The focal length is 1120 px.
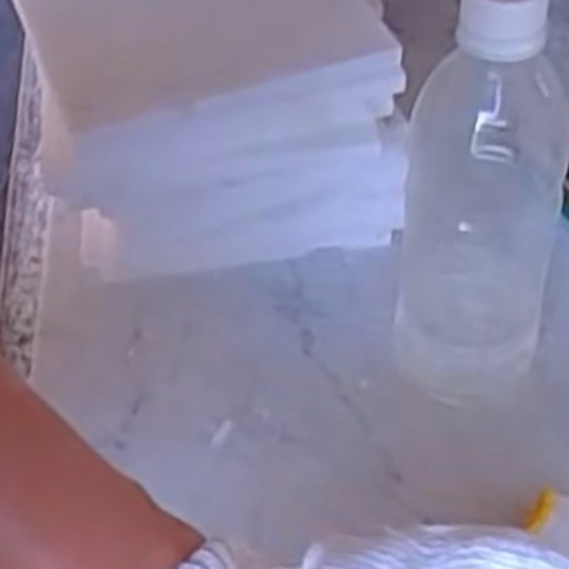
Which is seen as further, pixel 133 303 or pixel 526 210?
pixel 133 303

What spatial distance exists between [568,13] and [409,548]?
0.53m

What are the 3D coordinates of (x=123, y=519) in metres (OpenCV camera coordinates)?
(-0.045, 0.066, 0.316)

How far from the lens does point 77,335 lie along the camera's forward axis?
554mm

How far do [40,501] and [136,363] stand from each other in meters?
0.23

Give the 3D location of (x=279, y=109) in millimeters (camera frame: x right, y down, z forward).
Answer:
(-2, -77, 492)

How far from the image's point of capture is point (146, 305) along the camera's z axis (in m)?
0.56

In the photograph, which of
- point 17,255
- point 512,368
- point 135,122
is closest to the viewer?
point 135,122

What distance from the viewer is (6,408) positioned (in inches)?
12.64

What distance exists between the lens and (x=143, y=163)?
48.6 centimetres

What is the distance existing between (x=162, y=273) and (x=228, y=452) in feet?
0.36

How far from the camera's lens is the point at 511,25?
1.266ft

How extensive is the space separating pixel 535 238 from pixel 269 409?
14.4cm

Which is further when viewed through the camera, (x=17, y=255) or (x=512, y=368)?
(x=17, y=255)

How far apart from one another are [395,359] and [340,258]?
0.08 m

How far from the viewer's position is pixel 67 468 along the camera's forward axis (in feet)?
1.05

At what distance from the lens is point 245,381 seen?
0.53 m

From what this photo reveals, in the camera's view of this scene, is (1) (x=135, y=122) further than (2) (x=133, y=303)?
No

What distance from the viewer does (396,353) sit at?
0.53m

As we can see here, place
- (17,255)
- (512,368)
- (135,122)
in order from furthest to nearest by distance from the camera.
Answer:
(17,255)
(512,368)
(135,122)

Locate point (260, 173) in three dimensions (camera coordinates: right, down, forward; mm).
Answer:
(-11, -51, 513)

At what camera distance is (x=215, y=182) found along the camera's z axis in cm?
51.0

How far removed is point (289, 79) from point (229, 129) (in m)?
0.03
